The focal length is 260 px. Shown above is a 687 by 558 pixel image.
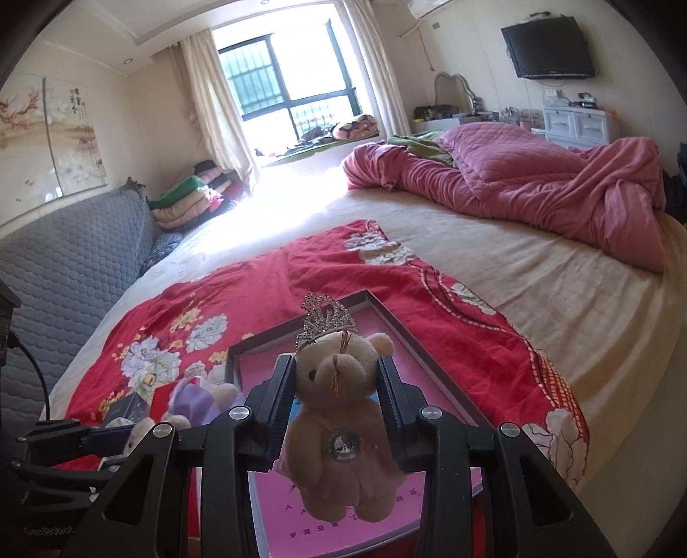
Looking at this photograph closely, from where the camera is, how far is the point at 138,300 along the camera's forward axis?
2.573ft

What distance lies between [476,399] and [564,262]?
0.324m

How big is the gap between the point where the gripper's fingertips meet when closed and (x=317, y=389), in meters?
0.025

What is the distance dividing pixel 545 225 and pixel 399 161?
23.52 inches

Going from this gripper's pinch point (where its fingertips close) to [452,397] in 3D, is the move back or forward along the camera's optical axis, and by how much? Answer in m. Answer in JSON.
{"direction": "forward", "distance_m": 0.094}

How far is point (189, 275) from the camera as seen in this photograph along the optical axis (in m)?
0.814

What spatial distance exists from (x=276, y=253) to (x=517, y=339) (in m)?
0.601

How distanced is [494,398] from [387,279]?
0.256 m

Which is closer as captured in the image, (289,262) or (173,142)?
(289,262)

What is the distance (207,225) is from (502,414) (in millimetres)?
1752

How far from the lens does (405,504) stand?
0.160 meters

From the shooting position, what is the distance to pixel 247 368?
0.346 meters

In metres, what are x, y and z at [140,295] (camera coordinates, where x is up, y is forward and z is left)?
(-0.007, 0.820, 0.768)

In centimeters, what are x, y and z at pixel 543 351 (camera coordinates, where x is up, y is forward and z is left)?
(-6.6, 23.3, -23.6)

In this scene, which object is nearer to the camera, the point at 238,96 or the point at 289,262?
the point at 289,262

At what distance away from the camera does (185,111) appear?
1995mm

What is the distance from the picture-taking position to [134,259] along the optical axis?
119.8 centimetres

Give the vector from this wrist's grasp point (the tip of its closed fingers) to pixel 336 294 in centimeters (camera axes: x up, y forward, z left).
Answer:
(3.6, 31.8, 0.4)

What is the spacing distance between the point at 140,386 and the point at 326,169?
2.844 metres

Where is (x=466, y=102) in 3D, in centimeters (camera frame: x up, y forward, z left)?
(246.1, 245.5, -164.6)

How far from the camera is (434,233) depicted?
565 millimetres

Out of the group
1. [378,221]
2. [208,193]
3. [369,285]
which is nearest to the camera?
[369,285]

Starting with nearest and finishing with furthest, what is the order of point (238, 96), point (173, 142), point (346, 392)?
point (346, 392), point (173, 142), point (238, 96)

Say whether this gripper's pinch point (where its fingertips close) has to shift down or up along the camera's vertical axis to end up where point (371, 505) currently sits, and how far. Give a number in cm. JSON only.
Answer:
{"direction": "down", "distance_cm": 6.3}

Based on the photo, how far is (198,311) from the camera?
56.5cm

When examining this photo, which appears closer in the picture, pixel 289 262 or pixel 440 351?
pixel 440 351

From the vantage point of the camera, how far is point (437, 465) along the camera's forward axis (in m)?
0.054
